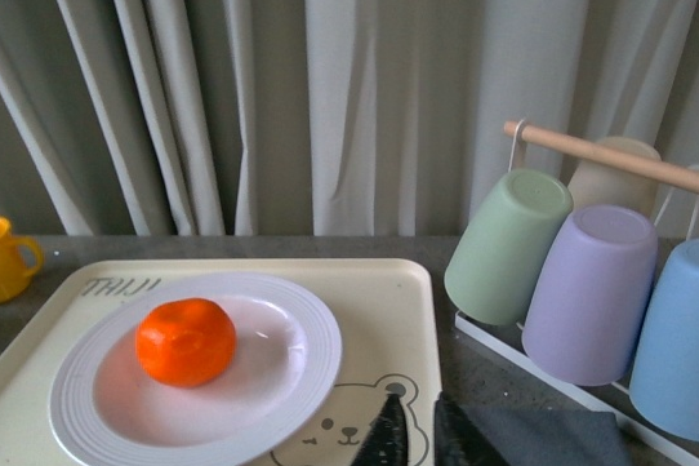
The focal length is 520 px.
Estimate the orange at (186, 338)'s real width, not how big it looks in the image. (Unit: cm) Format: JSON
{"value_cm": 7.4}

